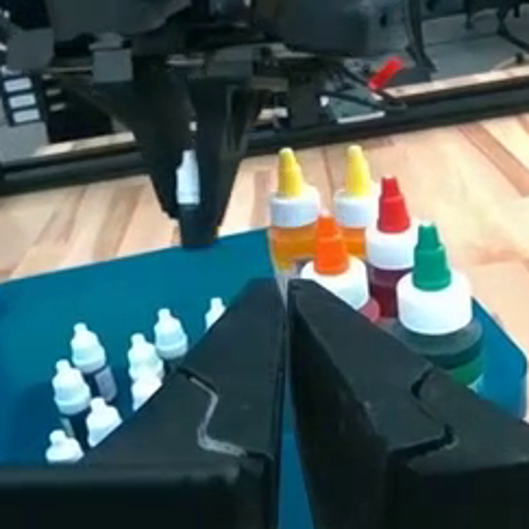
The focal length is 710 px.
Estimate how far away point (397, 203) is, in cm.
30.5
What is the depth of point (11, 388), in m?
0.415
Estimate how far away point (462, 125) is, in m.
0.742
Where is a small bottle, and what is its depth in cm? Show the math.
Location: (68, 384)
Edge pixels: (71, 364), (71, 434)
Apparent size = 434 - 364 = 70 px
Real size ≈ 3.6 cm
Depth = focal length × real size / apparent size = 710 × 3.6 / 70 = 36.5 cm
